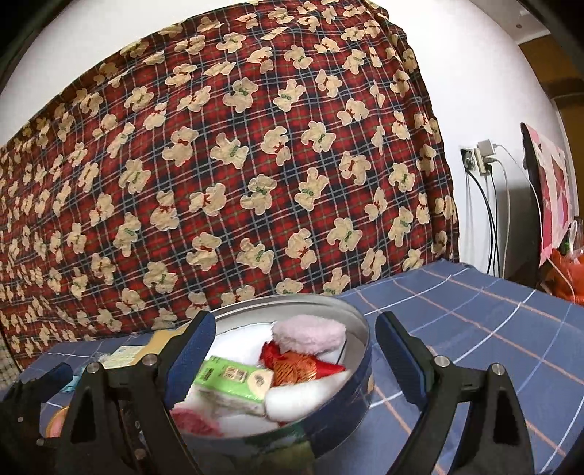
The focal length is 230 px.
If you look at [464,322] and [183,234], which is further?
[183,234]

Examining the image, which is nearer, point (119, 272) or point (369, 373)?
point (369, 373)

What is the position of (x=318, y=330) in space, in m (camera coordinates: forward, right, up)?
(0.216, 0.024, -0.080)

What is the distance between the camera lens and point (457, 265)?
439mm

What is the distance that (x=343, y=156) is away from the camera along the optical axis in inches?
17.07

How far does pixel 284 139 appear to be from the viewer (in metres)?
0.40

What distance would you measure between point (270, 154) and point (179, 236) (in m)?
0.24

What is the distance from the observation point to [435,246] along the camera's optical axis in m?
0.51

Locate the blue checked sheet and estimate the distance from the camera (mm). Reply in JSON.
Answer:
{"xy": [474, 329], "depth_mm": 225}

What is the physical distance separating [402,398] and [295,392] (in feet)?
0.36

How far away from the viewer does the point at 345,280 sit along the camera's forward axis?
48.0cm

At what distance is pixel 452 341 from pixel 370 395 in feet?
0.47

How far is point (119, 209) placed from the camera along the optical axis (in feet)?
1.12

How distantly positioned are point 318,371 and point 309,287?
11.17 inches

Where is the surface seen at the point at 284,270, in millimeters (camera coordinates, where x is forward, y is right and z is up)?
(456, -21, -39)

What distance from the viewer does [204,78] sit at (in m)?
0.34

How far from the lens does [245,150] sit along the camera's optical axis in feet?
1.29

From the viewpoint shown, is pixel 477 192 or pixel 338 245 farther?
pixel 477 192
